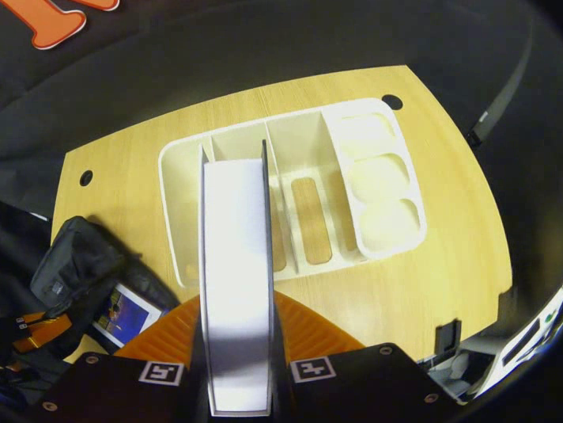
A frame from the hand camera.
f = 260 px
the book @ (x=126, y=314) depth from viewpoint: 0.398 metres
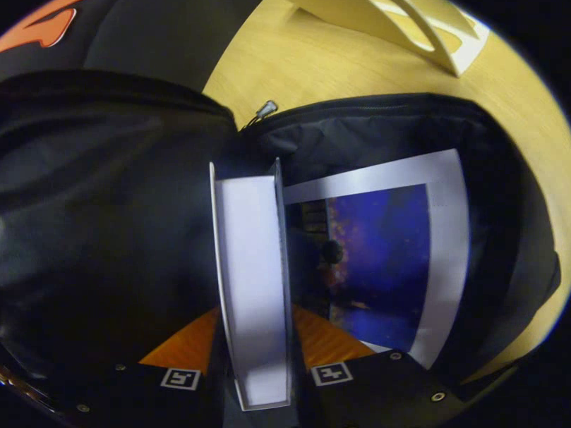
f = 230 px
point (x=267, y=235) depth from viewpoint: 0.116 metres
